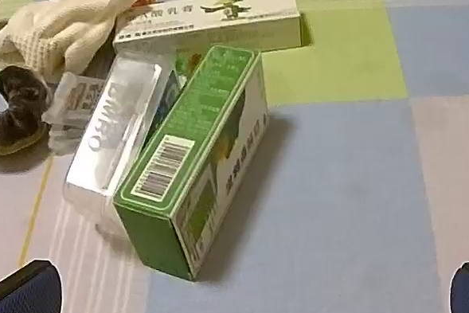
If air were blown at the white cloth seen at (x=56, y=35) from the photo's middle outward, which way would the white cloth seen at (x=56, y=35) be pushed, right or left?
left

If the camera were level and pointing due south, would the white cloth seen at (x=56, y=35) be toward the west or east?
east

